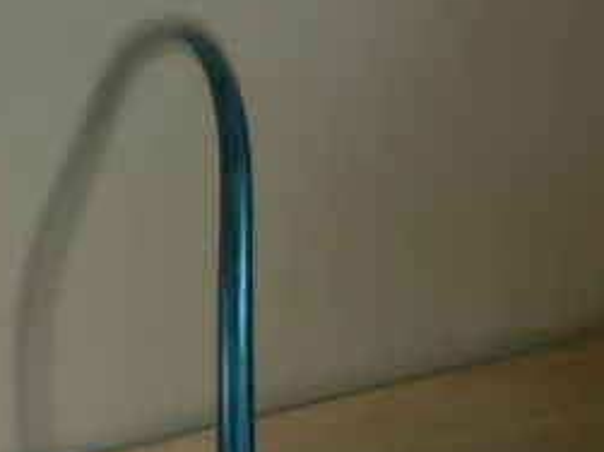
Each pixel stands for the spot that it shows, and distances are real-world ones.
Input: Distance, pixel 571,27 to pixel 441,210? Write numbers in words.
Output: fifteen centimetres
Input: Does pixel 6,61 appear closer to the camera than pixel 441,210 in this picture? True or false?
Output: true
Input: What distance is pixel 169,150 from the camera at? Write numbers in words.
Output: forty-eight centimetres
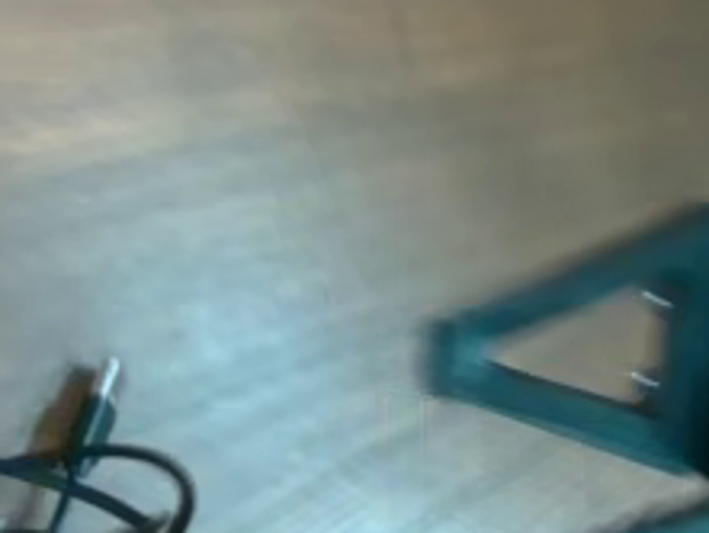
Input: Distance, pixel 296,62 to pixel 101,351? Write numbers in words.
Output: thirteen centimetres
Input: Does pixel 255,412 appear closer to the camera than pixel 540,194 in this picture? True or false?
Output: true
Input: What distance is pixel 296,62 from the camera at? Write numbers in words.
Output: thirty-nine centimetres
